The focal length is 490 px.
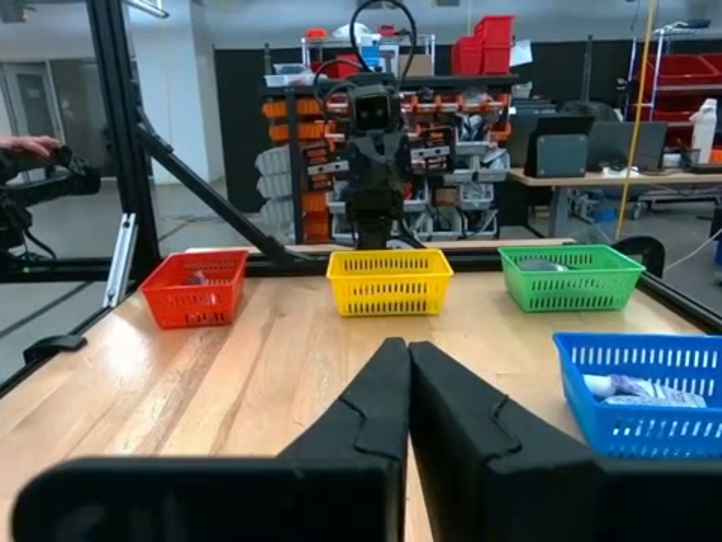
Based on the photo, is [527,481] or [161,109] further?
[161,109]

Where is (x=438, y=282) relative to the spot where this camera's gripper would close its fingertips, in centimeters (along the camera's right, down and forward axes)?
(8.4, -0.6, 48.4)

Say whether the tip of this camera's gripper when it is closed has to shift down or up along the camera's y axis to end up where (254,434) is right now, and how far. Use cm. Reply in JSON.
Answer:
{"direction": "down", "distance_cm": 11.3}

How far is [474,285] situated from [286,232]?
2.048 meters

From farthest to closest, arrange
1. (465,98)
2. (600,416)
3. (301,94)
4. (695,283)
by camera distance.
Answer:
(695,283)
(301,94)
(465,98)
(600,416)

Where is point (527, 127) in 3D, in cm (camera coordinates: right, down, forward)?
(71.4, -61.8, 212.7)

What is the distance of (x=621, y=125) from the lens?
80.76 inches

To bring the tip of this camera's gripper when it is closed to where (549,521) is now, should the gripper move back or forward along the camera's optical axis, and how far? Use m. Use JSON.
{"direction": "back", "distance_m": 0.066}

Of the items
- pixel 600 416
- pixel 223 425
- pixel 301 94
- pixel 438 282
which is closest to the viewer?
pixel 600 416

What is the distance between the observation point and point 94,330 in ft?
1.958

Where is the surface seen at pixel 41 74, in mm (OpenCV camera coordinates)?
(-2237, -1373, 3397)

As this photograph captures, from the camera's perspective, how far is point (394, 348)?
101mm

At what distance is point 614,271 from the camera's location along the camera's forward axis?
577 millimetres

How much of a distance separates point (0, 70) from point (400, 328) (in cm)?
385.0

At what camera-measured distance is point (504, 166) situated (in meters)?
2.170

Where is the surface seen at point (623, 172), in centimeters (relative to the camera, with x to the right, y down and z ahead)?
(109.5, -41.1, 206.3)

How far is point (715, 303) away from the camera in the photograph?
8.068ft

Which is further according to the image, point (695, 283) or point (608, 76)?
point (608, 76)

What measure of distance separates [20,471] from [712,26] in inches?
194.68

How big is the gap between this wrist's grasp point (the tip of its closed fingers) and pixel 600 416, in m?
0.276

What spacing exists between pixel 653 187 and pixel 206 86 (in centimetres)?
311.2

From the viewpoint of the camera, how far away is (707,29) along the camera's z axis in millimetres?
3763

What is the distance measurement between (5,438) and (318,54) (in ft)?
11.123

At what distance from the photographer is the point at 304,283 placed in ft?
2.434

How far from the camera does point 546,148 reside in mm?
2055

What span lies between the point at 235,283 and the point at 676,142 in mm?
2506

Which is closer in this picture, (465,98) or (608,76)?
(465,98)
